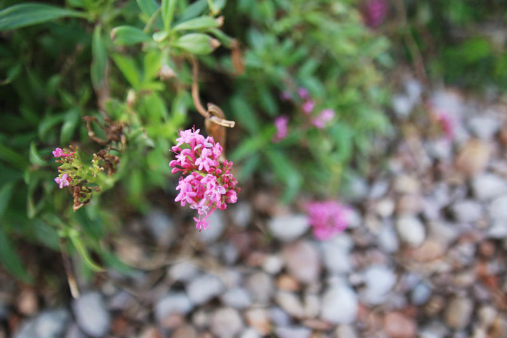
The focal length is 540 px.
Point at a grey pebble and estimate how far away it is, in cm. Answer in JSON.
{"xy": [288, 226], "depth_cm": 46.8}
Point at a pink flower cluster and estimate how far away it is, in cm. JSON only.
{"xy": [202, 176], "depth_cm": 25.9}
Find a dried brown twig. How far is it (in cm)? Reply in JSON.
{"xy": [210, 113], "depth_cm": 31.2}
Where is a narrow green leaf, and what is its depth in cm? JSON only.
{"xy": [97, 58], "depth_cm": 33.2}
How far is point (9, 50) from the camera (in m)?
0.369
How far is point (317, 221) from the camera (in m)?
0.461
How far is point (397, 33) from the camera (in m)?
0.589
